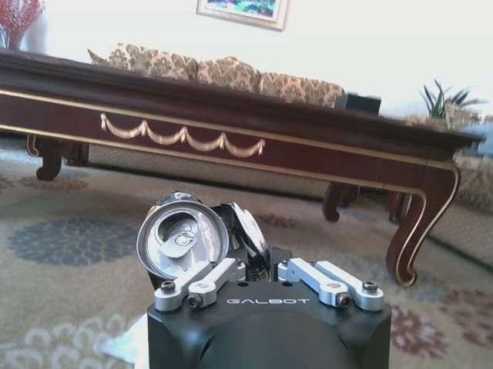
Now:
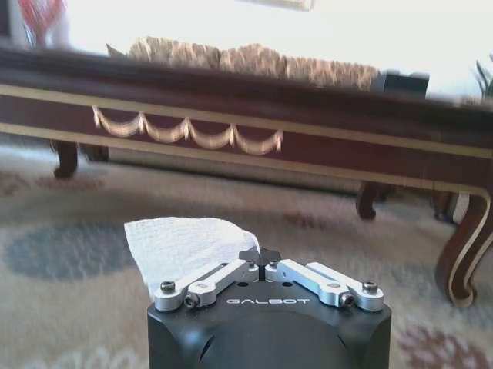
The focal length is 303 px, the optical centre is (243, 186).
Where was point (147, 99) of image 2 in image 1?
[148, 107]
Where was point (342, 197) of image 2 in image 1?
[309, 202]
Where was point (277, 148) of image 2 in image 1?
[259, 153]
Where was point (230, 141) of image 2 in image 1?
[220, 146]
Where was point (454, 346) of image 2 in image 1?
[398, 313]
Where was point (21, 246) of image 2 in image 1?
[23, 237]
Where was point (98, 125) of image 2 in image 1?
[104, 128]
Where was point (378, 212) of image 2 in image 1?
[342, 215]
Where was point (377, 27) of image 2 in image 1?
[341, 49]
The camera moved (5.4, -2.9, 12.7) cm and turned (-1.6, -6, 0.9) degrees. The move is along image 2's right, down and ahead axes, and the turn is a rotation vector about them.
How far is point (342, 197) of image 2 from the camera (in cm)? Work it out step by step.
In image 1: (309, 202)
Lens distortion: small
Corrected for the turn = (309, 202) rotated by (1.6, 6, -0.9) degrees = (343, 193)
Parallax in y = 193 - 197 = -4 px, too small to triangulate
Depth ~ 188.6 cm
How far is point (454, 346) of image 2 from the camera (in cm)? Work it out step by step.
In image 1: (398, 313)
Lens distortion: small
Corrected for the turn = (398, 313) rotated by (1.6, 6, -0.9) degrees = (440, 308)
Parallax in y = 308 - 346 = -38 px
Pixels from centre = 308 - 186 = 122 px
Depth = (focal length * move down - pixels from centre * move ahead) / parallax = (303 * (-2.9) - 122 * 12.7) / (-38) = (-878.7 - 1549.4) / (-38) = -2428.1 / (-38) = 63.9 cm
